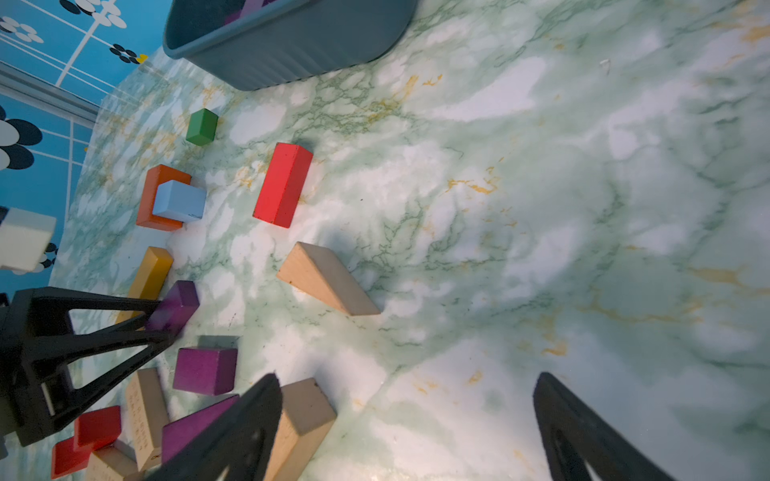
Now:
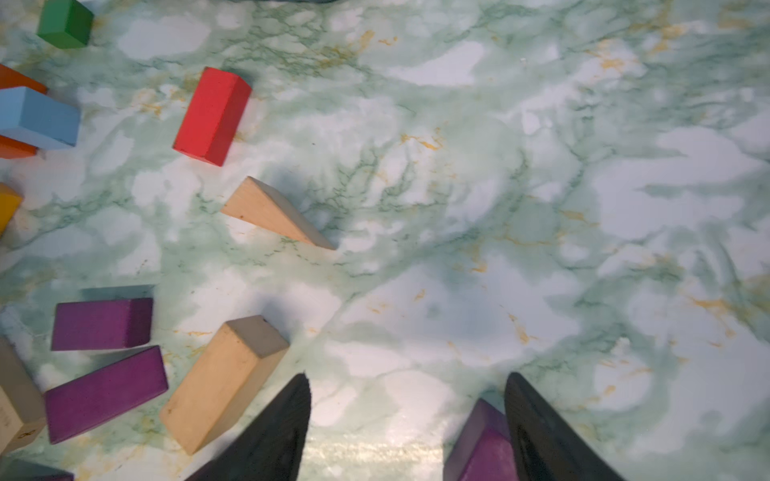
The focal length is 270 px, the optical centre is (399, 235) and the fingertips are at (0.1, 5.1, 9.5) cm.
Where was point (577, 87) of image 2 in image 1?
[700, 79]
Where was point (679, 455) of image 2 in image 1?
out of view
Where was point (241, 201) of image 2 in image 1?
[291, 267]
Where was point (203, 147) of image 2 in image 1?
[272, 213]
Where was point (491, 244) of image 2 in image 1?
[573, 316]
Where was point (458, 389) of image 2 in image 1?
out of view
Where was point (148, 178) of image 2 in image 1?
[240, 242]
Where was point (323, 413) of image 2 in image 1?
out of view
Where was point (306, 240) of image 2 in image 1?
[341, 308]
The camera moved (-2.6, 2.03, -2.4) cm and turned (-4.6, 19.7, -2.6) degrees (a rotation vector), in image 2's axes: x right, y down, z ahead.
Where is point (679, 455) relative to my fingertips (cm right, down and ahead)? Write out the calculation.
Match in image 1: out of view, so can't triangulate
Depth by eye ≈ 13.7 cm
Right of the camera ≈ 14.2 cm
Down from the camera ≈ 10.6 cm
Offset = (right, down, depth) - fingertips = (14.2, 10.6, 13.7) - (0.1, 5.1, 9.5) = (14.1, 5.5, 4.2) cm
Between the fingers? no
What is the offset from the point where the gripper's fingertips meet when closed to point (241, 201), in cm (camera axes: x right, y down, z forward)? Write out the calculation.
Match in image 1: (291, 267)
Lens distortion: small
Without the rotation = (291, 267) rotated by (4.6, -19.7, 2.6) degrees = (160, 241)
Shift in x = 160 - 241 = -81 px
Pixels from centre = 160 - 399 = -239 px
Depth = (focal length * move right - pixels from centre * move ahead) / shift = (270 * (-2.6) - (-239) * (-2.4)) / (-81) = (-702 - 573.6) / (-81) = -1275.6 / (-81) = 15.7 cm
Right of the camera ≈ -9.2 cm
Down from the camera ≈ -1.8 cm
Offset = (right, down, depth) - fingertips = (-9.2, -1.8, 15.7) - (0.1, 5.1, 9.5) = (-9.3, -6.9, 6.2) cm
Between the fingers? no
